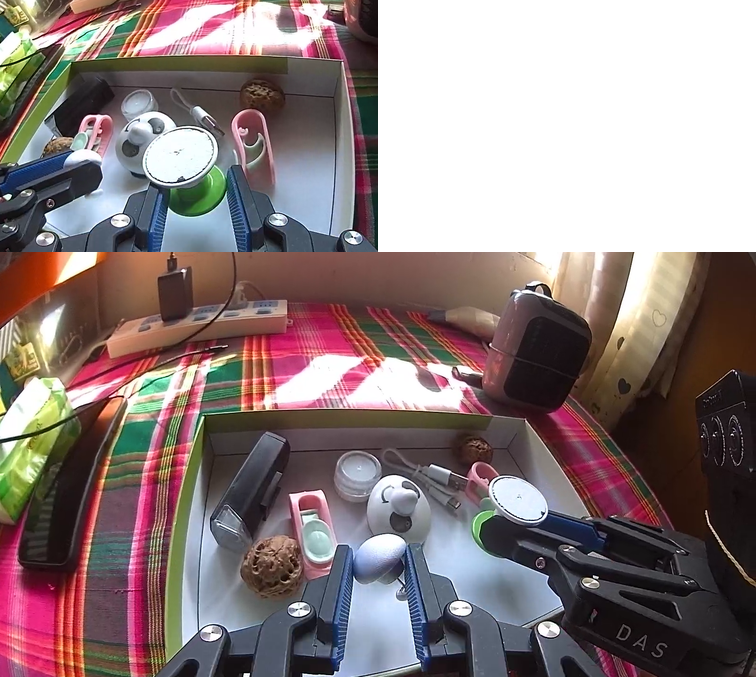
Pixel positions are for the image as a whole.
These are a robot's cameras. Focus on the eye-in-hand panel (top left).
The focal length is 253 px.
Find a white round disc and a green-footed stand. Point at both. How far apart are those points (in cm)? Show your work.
White round disc: pixel (180, 158), depth ≈ 10.6 cm
Green-footed stand: pixel (198, 199), depth ≈ 11.3 cm
Gap across the image ≈ 2.3 cm
Depth gap = 11.3 - 10.6 = 0.7 cm
Straight-line distance = √(gap across the image² + depth gap²) = √(2.3² + 0.7²) = 2.4 cm
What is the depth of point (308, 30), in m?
0.222
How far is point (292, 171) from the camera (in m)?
0.140
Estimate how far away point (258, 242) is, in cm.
7.2
